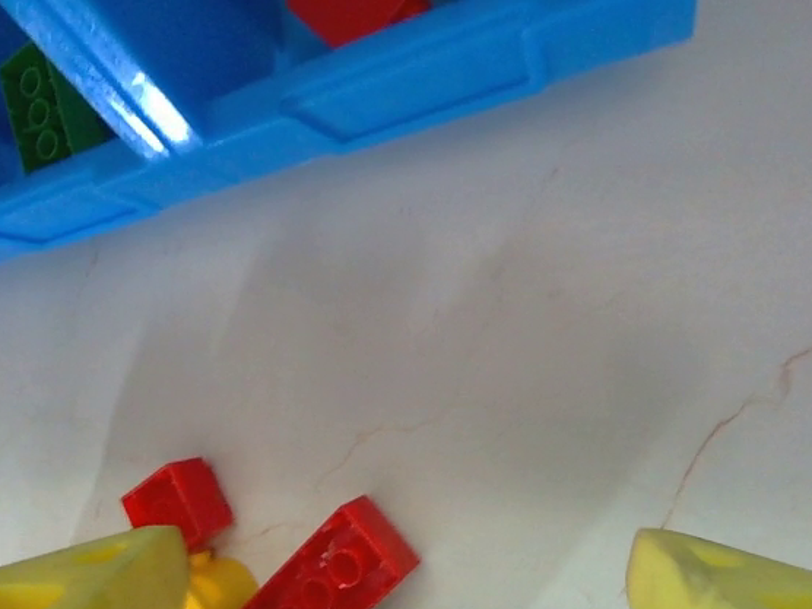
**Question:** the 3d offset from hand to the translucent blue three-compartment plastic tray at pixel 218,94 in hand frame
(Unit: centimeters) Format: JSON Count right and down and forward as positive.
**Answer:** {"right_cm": -6.3, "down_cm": -6.3, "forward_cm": 13.5}

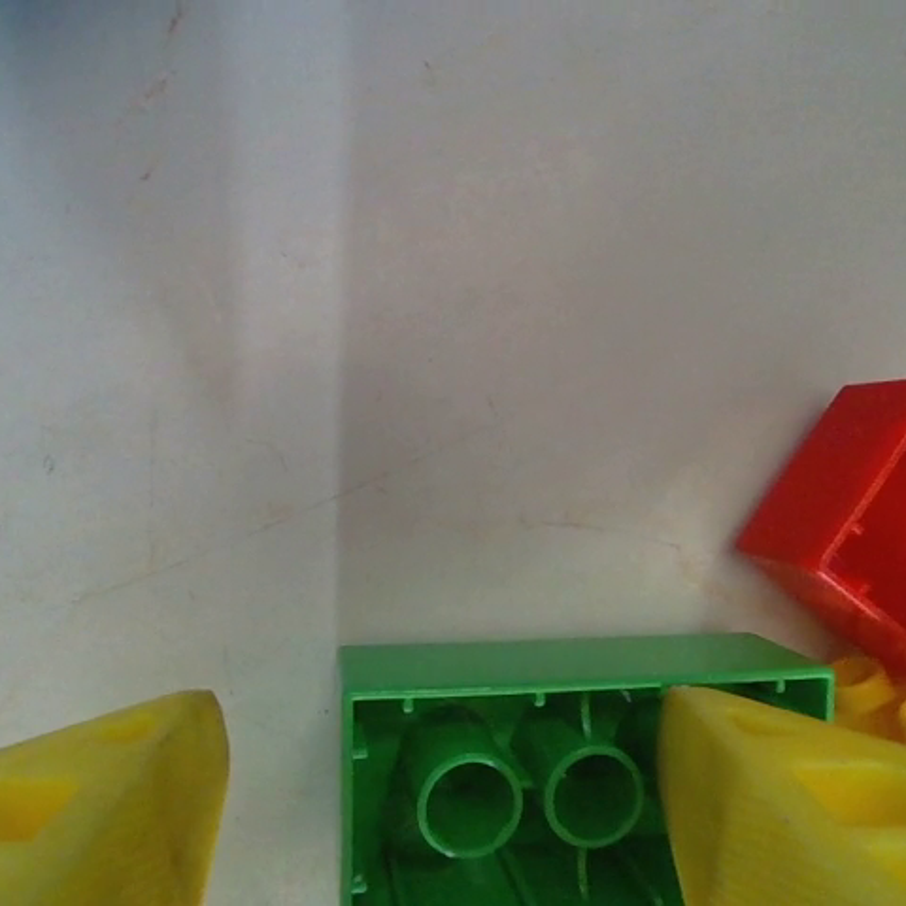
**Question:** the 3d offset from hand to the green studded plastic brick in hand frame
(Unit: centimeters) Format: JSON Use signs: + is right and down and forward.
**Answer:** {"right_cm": 0.7, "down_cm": 0.0, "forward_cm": -0.5}

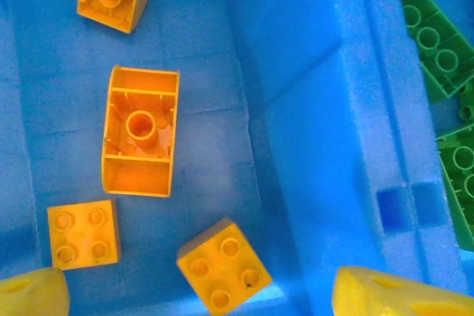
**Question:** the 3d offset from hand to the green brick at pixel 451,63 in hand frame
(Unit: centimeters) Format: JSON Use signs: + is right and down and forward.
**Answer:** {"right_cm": 14.1, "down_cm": -3.3, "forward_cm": 13.0}

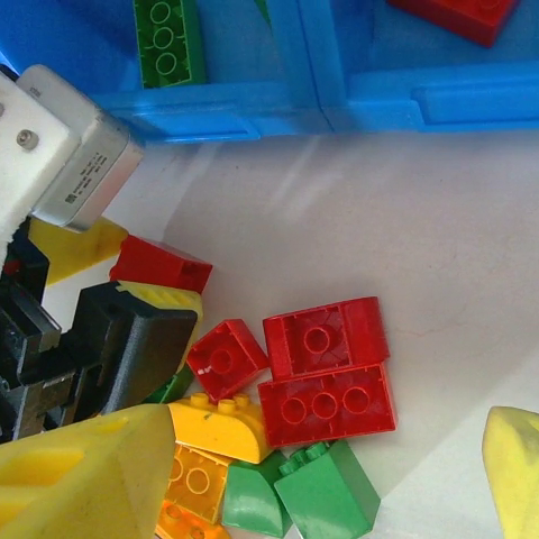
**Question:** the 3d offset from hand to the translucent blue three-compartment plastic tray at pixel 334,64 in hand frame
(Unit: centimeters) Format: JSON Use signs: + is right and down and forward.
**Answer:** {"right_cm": 0.2, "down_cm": -6.7, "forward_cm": 12.3}

